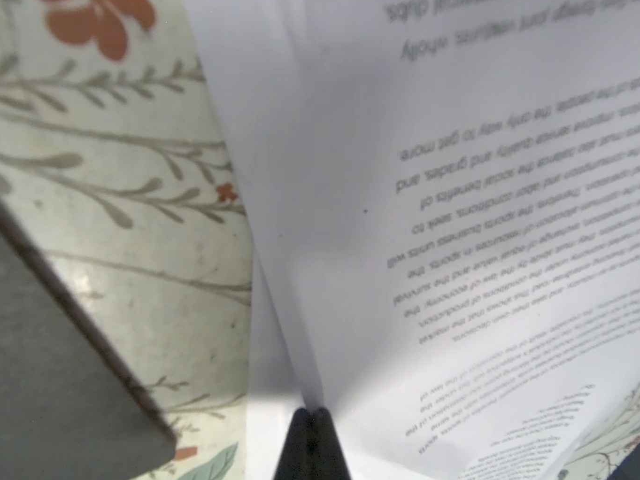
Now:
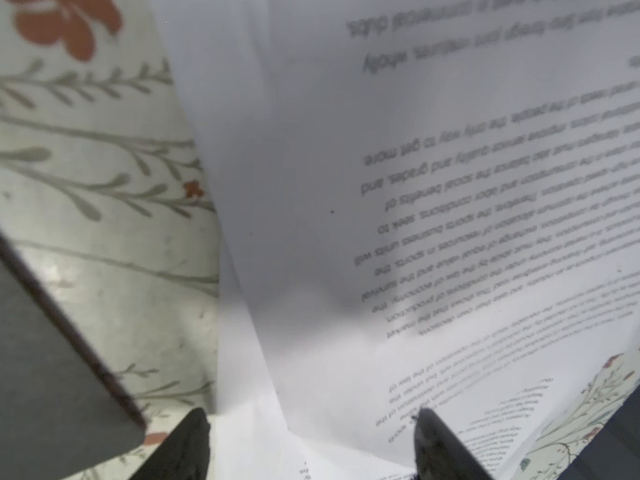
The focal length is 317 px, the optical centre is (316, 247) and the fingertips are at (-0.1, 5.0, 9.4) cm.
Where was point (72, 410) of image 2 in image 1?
[102, 426]
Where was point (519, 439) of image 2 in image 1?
[557, 449]
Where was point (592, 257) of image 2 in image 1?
[638, 256]
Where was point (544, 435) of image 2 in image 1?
[584, 444]
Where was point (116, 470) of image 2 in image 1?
out of view
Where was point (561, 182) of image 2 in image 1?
[607, 176]
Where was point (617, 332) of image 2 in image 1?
out of view
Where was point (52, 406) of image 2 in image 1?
[83, 421]
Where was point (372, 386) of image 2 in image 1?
[403, 394]
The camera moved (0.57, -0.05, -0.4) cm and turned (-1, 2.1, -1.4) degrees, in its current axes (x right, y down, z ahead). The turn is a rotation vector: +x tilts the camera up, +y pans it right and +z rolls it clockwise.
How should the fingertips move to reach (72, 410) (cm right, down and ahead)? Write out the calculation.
In image 1: (102, 426)
Lens distortion: small
Without the rotation = (102, 426) rotated by (1, -2.1, 1.4) degrees = (82, 418)
Parallax in x = 82 - 72 = 10 px
Pixels from centre = 82 - 316 = -234 px
Depth = (focal length * move right - pixels from centre * move ahead) / parallax = (317 * 0.57 - (-234) * (-0.4)) / 10 = (180.69 - 93.6) / 10 = 87.09 / 10 = 8.7 cm
Right of the camera: about -6.7 cm
Down from the camera: about 4.2 cm
From the fingertips = (right, down, depth) - fingertips = (-6.7, 4.2, 8.7) - (-0.1, 5.0, 9.4) = (-6.6, -0.8, -0.7) cm
Between the fingers? no
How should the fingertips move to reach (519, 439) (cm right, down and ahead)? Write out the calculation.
In image 1: (557, 449)
Lens distortion: small
Without the rotation = (557, 449) rotated by (1, -2.1, 1.4) degrees = (532, 442)
Parallax in x = 532 - 519 = 13 px
Pixels from centre = 532 - 316 = 216 px
Depth = (focal length * move right - pixels from centre * move ahead) / parallax = (317 * 0.57 - 216 * (-0.4)) / 13 = (180.69 - (-86.4)) / 13 = 267.09 / 13 = 20.5 cm
Right of the camera: about 13.2 cm
Down from the camera: about 11.7 cm
From the fingertips = (right, down, depth) - fingertips = (13.2, 11.7, 20.5) - (-0.1, 5.0, 9.4) = (13.3, 6.7, 11.1) cm
Between the fingers? no
